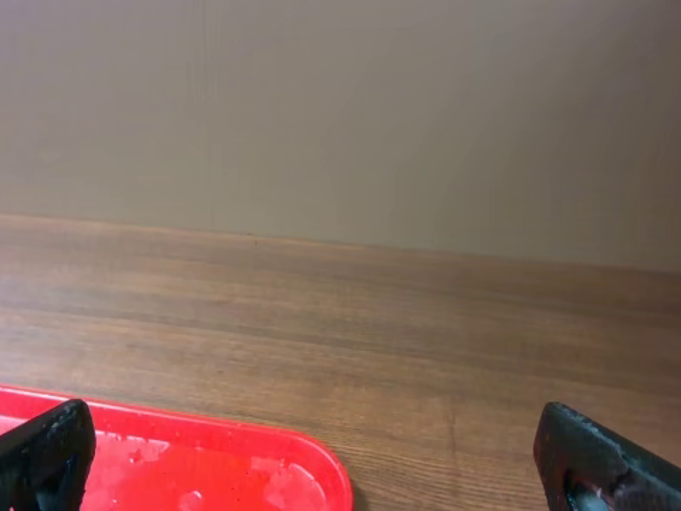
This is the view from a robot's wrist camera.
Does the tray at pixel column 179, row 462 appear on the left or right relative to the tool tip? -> Relative to the gripper, the tray at pixel column 179, row 462 is on the left.
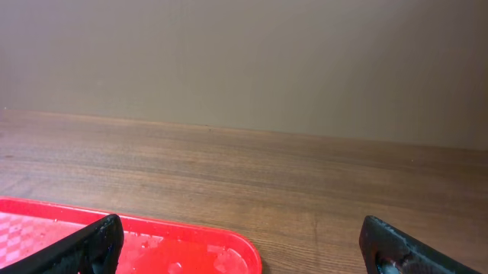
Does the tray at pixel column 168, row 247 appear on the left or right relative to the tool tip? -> Relative to the gripper, the tray at pixel column 168, row 247 is on the left.
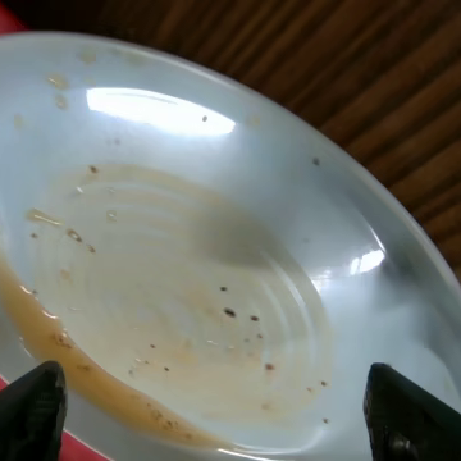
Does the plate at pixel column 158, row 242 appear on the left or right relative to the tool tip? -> Relative to the gripper, the plate at pixel column 158, row 242 is on the left.
